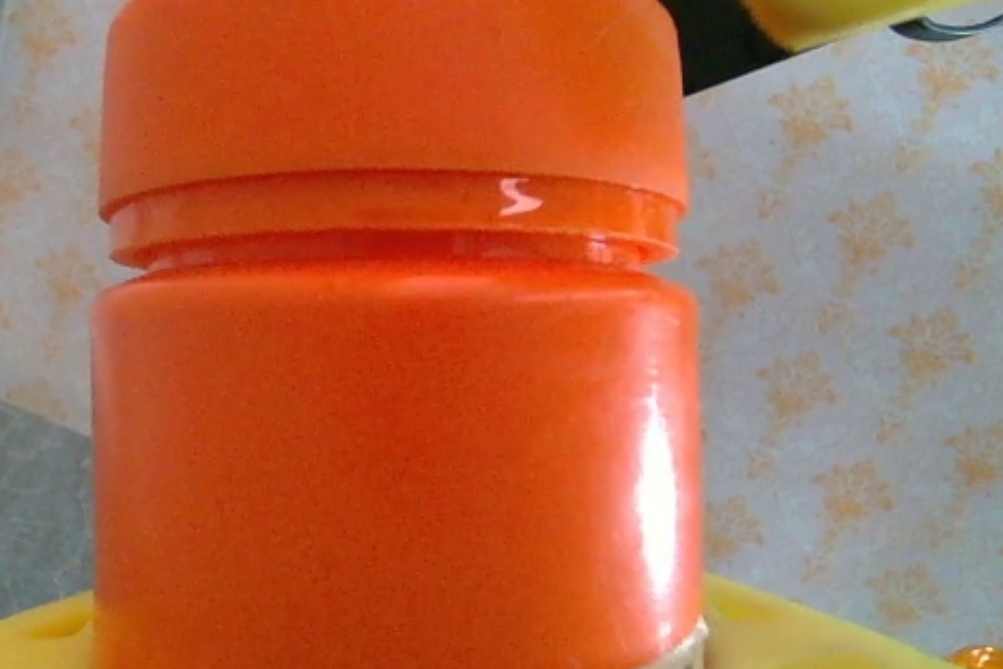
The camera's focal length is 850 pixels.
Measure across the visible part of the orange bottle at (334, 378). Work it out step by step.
True size ≈ 4.4 cm
Opposite edges: (95, 378), (694, 378)
Apparent size = 694 - 95 = 599 px
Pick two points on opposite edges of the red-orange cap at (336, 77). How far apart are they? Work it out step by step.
True size ≈ 4.3 cm
Opposite edges: (106, 79), (678, 76)
Apparent size = sqrt((678 - 106)^2 + (79 - 76)^2) = 572 px
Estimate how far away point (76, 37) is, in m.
0.66
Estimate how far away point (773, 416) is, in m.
0.63
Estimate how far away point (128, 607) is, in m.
0.06
